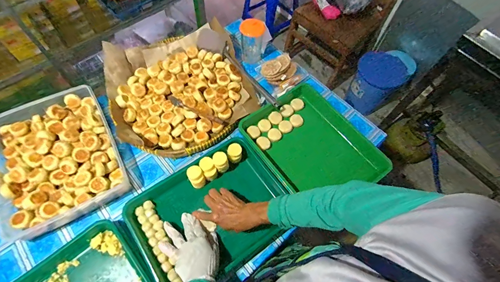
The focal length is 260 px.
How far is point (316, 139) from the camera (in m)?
0.708
